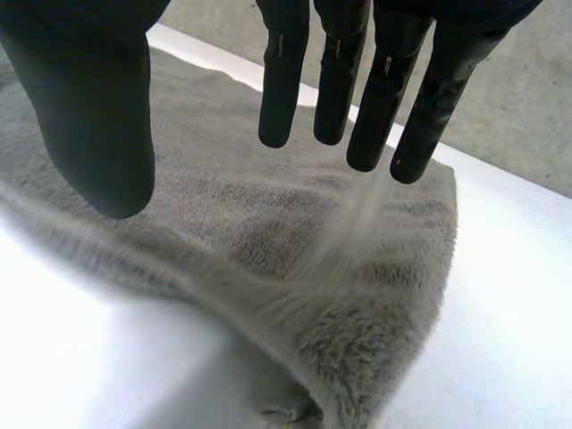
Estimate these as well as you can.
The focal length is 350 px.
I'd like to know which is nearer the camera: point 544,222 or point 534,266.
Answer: Point 534,266
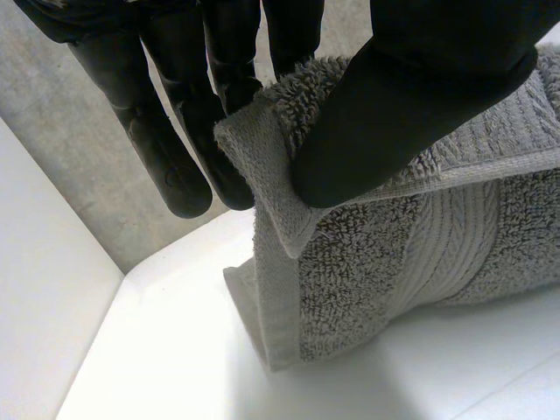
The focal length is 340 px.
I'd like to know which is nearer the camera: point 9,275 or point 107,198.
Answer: Point 9,275
